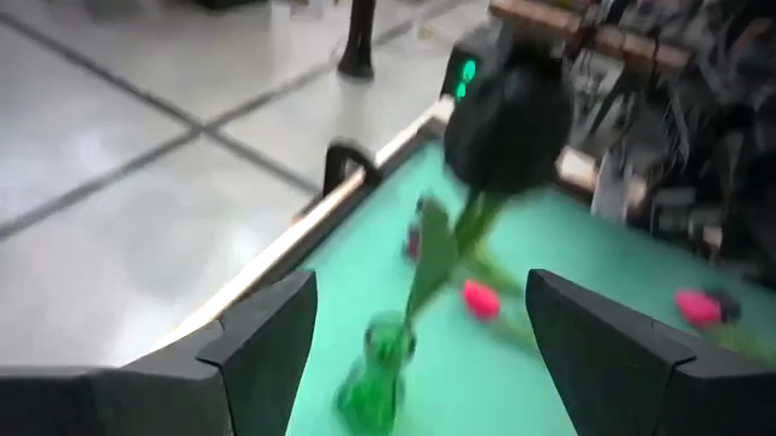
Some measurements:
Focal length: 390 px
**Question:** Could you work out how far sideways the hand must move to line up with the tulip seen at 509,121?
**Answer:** In the left-right direction, the tulip seen at 509,121 is displaced from the claw by 1.8 cm to the right.

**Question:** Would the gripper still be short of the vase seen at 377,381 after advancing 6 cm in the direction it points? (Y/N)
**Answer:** Y

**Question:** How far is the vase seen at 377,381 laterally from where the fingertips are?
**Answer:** With respect to the gripper tips, the lateral displacement of the vase seen at 377,381 is 2.1 cm to the left.

